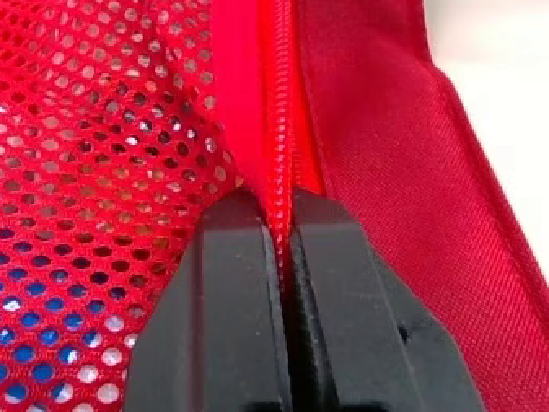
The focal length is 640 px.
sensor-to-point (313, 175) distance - 12 cm
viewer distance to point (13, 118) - 11 cm
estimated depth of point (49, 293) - 9 cm
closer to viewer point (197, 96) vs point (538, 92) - Point (197, 96)
